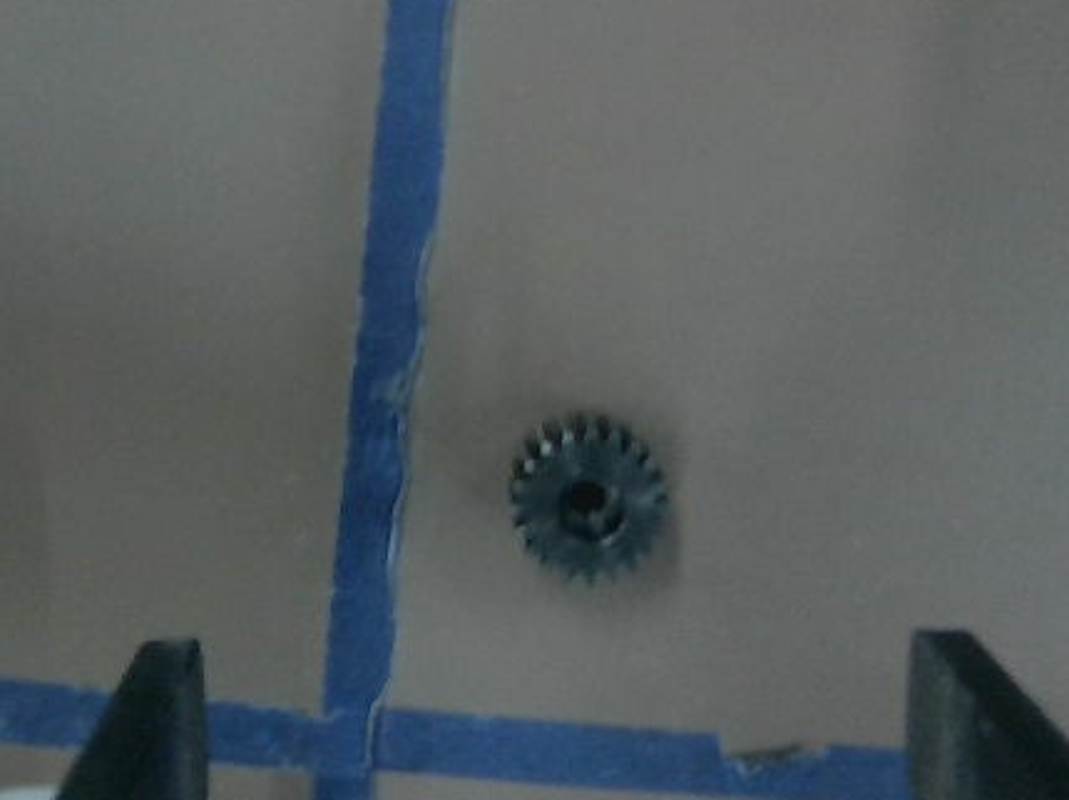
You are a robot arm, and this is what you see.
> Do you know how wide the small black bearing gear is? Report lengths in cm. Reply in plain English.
The true width of the small black bearing gear is 2.2cm.
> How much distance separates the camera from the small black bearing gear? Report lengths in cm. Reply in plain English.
The z-distance from the camera to the small black bearing gear is 16.5cm.
